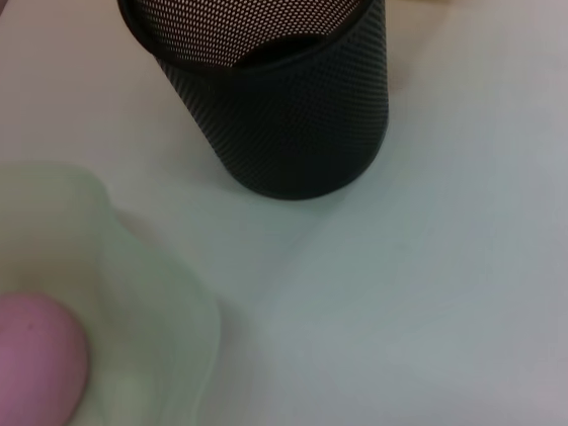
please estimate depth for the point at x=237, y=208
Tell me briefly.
Around 26.6cm.

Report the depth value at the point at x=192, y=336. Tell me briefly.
21.3cm.

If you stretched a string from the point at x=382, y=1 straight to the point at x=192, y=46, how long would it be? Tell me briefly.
It's about 8.7cm.

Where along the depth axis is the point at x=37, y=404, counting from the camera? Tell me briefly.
The depth is 20.9cm.

